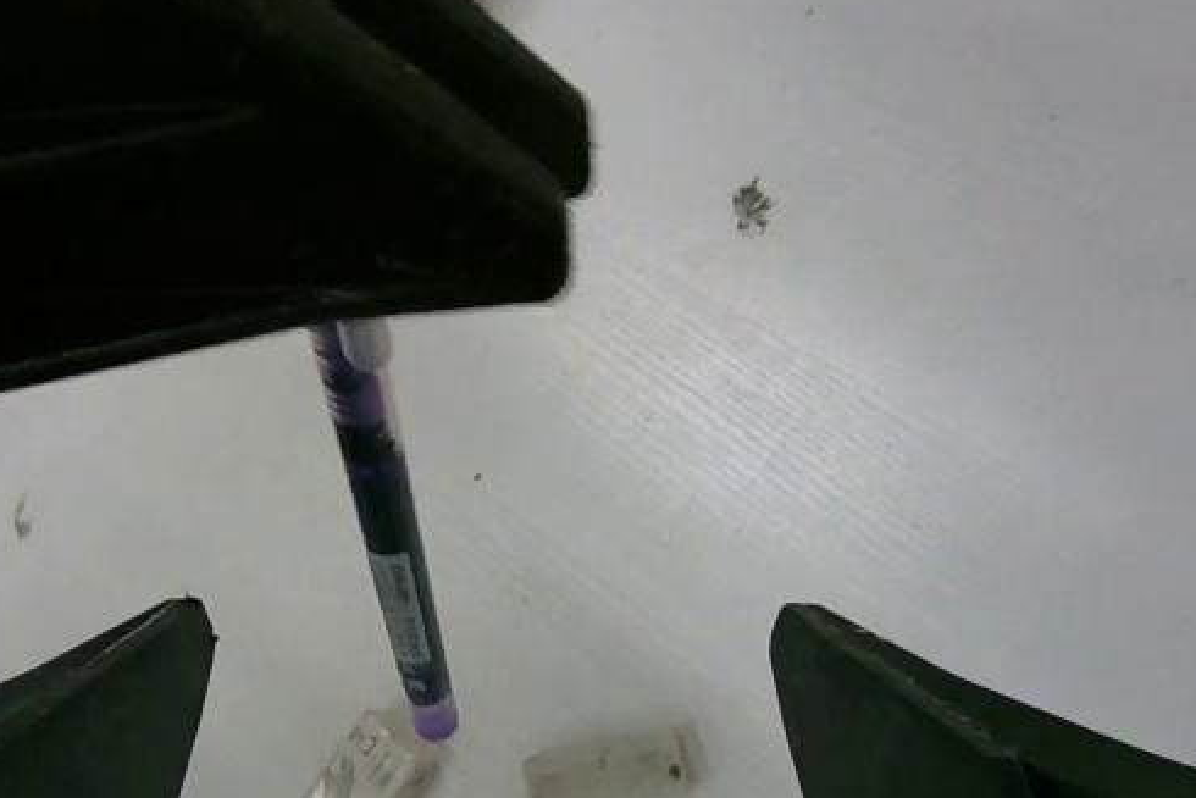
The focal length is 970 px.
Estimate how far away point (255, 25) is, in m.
0.089
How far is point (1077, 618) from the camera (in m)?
0.287
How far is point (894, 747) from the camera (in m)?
0.103
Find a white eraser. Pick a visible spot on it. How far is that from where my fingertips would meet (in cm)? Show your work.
Where the fingertips would meet: pixel (484, 623), depth ≈ 14.9 cm
White eraser: pixel (616, 772), depth ≈ 31.6 cm
Ahead = object depth − fingertip depth = 31.6 − 14.9 = 16.7 cm
Right of the fingertips ≈ 4.3 cm
Down from the fingertips ≈ 7.2 cm
Straight-line distance = √(ahead² + right² + down²) = √(16.7² + 4.3² + 7.2²) = 18.7 cm
